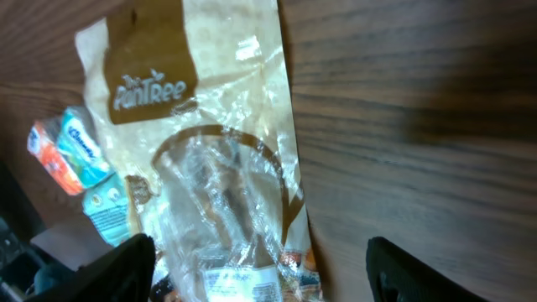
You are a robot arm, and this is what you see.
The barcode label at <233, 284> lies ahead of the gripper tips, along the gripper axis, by 5.0cm.
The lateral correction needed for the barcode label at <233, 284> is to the left.
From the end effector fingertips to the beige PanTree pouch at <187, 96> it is 8.3cm.
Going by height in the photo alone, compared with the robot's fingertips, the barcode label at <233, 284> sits lower.
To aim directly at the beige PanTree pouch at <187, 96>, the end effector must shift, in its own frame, up.
